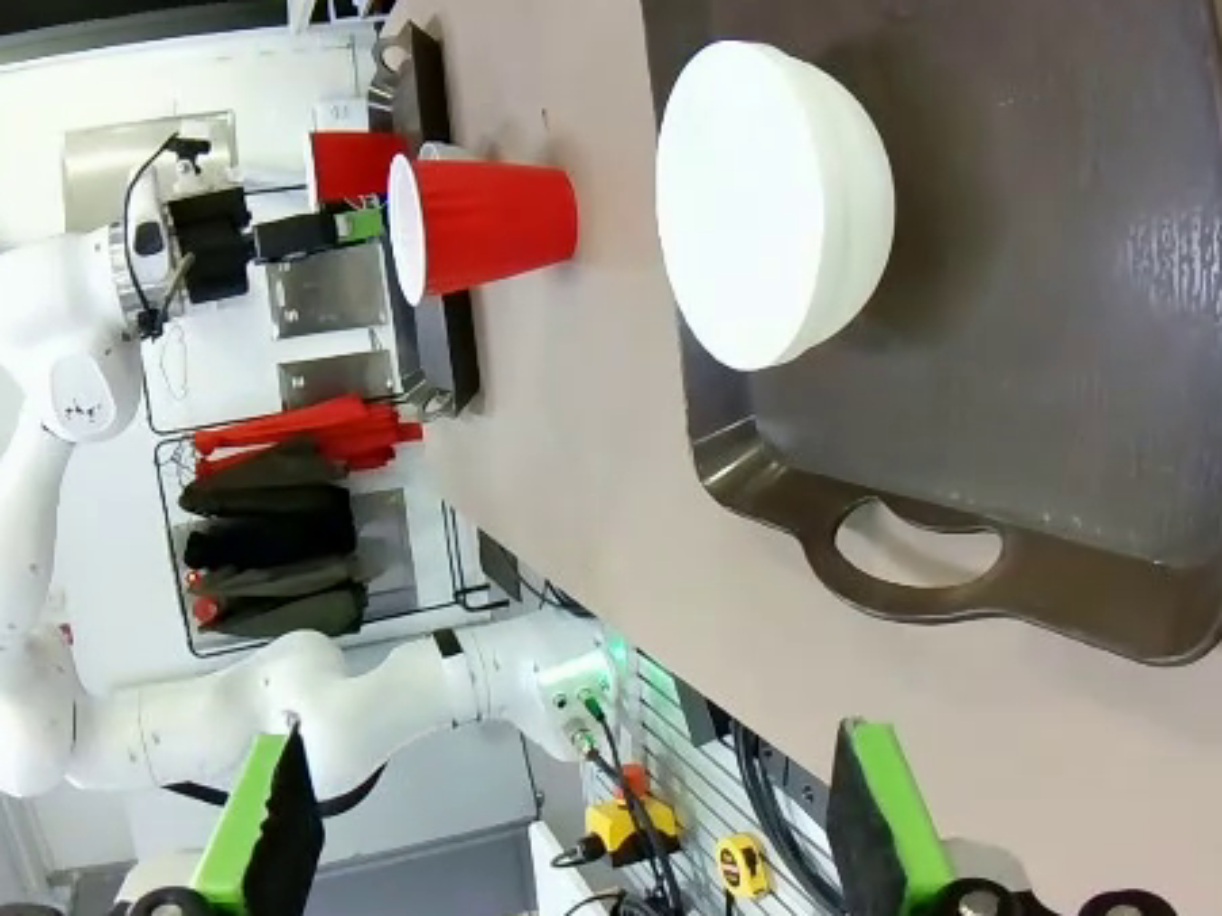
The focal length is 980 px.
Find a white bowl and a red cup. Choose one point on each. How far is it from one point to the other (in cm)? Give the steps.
White bowl: at (773, 169), depth ≈ 29.8 cm
Red cup: at (472, 223), depth ≈ 58.3 cm
Gap in the image plane ≈ 13.2 cm
Depth gap = 58.3 - 29.8 = 28.5 cm
Total distance = √(gap in the image plane² + depth gap²) = √(13.2² + 28.5²) = 31.4 cm
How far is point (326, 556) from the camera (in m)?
4.44
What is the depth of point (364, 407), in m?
4.23
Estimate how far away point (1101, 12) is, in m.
0.21
